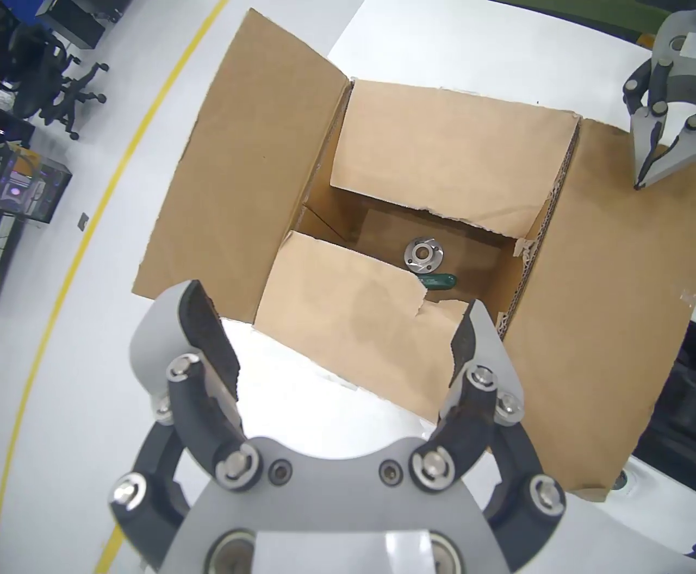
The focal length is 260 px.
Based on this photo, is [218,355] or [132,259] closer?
[218,355]

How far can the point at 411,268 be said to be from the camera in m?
0.393

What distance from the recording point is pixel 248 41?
0.224 m

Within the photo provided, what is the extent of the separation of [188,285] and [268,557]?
84 millimetres

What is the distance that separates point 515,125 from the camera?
21.8cm

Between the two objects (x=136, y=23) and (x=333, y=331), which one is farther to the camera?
(x=136, y=23)

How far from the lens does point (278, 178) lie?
0.278 m

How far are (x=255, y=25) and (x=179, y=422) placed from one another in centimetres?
32.0

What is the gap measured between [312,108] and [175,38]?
243.1 cm

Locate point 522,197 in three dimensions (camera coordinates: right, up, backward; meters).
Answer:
(0.157, 0.077, -0.214)

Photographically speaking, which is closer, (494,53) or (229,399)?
(229,399)

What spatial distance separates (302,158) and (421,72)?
0.330m

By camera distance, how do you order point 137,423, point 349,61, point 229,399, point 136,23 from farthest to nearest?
point 136,23
point 137,423
point 349,61
point 229,399

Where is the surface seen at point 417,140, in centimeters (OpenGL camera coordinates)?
(7.8, 14.5, -25.0)

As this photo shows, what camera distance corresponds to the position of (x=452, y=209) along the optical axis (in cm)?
23.8

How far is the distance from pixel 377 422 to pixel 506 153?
0.378 m

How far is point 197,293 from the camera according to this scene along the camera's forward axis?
97 millimetres

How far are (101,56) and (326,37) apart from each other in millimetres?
2353

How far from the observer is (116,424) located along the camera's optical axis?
1.426m

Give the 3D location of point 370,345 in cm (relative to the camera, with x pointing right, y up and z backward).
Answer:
(3.0, -5.3, -24.2)

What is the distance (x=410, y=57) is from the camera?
43.9cm

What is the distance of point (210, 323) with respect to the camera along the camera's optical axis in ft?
0.322

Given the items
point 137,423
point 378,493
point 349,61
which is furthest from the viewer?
point 137,423
